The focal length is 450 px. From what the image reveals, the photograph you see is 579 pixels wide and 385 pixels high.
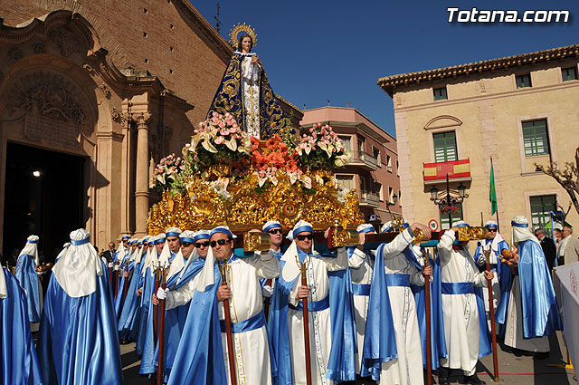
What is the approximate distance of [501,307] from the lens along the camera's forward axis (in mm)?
7301

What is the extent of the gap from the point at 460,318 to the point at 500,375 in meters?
1.02

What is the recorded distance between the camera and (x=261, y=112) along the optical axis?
7281mm

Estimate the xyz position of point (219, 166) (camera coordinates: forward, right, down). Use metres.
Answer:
(6.07, -0.96, -0.36)

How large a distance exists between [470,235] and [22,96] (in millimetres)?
11331

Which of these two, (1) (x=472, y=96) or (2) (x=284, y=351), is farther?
(1) (x=472, y=96)

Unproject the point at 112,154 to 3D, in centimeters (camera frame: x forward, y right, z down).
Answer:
(1324, -525, -113)

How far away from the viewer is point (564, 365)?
5.94m

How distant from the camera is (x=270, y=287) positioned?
4.52 m

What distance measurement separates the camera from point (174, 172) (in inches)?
302

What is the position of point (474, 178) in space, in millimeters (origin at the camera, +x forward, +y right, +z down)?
(20688, 8587, -630)

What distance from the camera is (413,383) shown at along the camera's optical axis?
15.8 ft

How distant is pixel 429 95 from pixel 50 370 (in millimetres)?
20884

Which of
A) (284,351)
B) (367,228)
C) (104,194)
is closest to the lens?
(284,351)

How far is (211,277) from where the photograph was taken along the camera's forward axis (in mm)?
3789

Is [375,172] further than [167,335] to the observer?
Yes

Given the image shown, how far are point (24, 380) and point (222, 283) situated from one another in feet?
8.03

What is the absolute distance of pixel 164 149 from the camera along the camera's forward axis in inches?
585

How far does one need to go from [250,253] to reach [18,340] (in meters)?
2.74

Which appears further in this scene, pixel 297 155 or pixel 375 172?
pixel 375 172

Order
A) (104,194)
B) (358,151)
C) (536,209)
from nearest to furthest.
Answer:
(104,194) → (536,209) → (358,151)

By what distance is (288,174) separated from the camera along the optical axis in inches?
246

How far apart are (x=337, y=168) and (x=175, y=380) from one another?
4091mm
